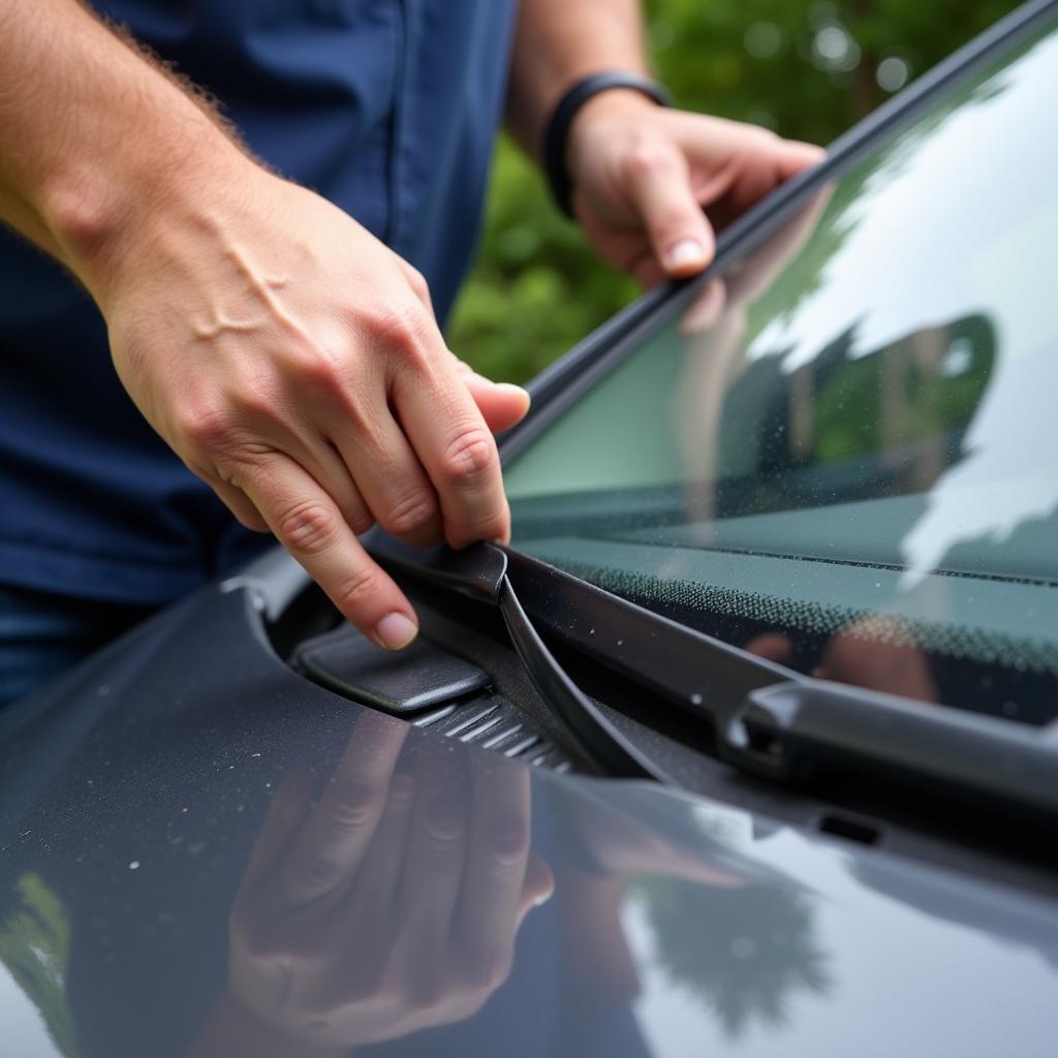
Prompt: What's the as-the-crow-flies distance from the black wristband at [567, 120] to point [261, 24]? Reply in plain English.
Response: About 22.1 centimetres apart.

Prompt: Does the gap between the lens and the black wristband exceed 200 centimetres? Yes or no?
Response: no

Prompt: what's the real distance point [167, 112] to point [153, 355]
Reply in plain English.
Response: Around 7.2 centimetres, point to point.

Prompt: How far away from the viewer does point [261, 24] sit? Reply in plain English.
Response: Maybe 65.2 centimetres.

Prompt: Compute the depth of point [742, 402] in camera coordinates. Reply in plain English.
Response: Somewhere near 54.0 centimetres.

Prompt: Does point [153, 355] fall at a range of less than 100 centimetres from the camera? Yes or no?
Response: yes

Prompt: Is point [167, 112] less than 90 centimetres away from where the picture was taken? Yes or no?
Response: yes

